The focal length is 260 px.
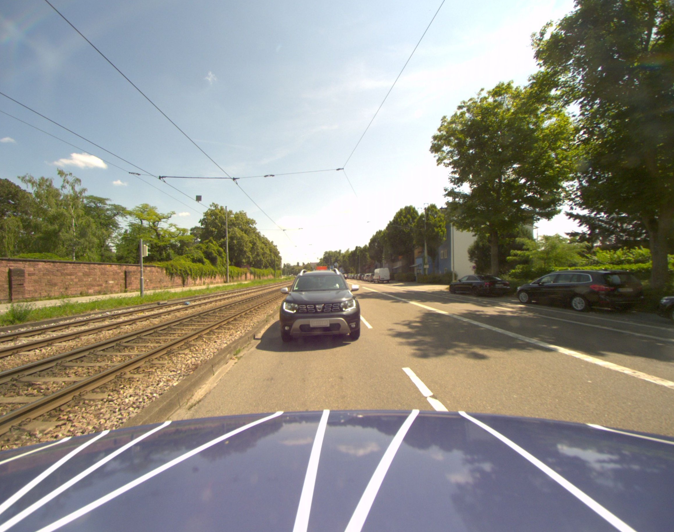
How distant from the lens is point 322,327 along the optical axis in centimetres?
529

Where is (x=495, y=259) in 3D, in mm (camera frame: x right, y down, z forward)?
(12060, -437, 20756)

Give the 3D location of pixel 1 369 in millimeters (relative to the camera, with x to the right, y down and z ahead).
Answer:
(-6173, 1907, 4507)

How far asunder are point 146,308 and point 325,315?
11.3 m

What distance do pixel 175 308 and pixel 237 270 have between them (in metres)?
32.9

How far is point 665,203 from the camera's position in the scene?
388 inches

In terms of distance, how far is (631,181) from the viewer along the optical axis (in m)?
10.6

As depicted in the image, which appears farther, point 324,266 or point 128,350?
point 324,266

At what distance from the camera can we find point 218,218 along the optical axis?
54.3 m

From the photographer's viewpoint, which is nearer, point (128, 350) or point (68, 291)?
point (128, 350)

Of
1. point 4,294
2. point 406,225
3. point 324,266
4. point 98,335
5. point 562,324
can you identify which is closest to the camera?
point 98,335

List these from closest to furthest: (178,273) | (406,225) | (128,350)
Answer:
(128,350) < (178,273) < (406,225)

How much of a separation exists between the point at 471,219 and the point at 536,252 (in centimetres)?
724

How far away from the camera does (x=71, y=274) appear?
14.4 meters

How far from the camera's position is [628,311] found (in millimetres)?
10379

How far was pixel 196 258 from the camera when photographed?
3103 centimetres

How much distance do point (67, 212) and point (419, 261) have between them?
46.5 meters

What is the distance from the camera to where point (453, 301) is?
48.9ft

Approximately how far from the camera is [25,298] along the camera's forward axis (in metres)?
11.9

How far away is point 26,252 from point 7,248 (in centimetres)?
172

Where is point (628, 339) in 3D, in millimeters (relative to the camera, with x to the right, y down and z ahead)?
(6998, 1786, 6565)

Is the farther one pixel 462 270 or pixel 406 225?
pixel 406 225

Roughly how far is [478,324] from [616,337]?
300 centimetres
